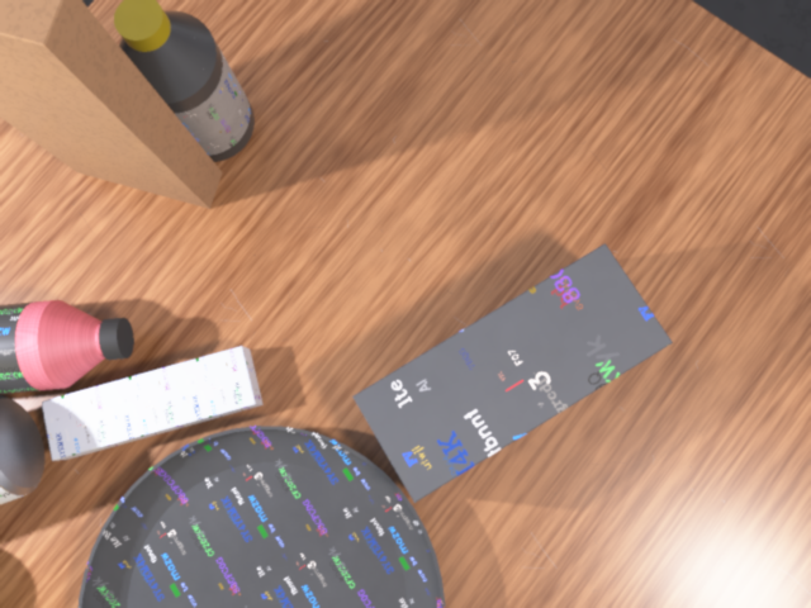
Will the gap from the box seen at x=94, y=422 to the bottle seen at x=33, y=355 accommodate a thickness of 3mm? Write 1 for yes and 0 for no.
1
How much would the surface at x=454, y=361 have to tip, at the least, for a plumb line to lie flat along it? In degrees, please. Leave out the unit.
90
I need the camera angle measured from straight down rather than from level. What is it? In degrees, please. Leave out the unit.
10
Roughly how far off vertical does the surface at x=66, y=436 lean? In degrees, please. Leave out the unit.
90
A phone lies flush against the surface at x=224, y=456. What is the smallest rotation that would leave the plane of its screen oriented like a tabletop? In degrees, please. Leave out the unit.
30
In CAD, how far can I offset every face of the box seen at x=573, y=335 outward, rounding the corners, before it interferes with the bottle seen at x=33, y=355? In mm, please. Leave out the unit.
170
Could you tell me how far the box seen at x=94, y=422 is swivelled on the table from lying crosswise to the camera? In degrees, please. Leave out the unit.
15
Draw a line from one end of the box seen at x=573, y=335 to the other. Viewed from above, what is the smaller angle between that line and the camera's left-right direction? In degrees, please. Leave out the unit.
31
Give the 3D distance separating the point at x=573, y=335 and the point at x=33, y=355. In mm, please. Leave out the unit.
367
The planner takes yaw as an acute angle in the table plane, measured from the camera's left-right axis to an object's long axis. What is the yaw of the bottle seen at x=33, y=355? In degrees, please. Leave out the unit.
5
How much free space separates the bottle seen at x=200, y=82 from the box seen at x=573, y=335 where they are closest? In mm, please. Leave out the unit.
221
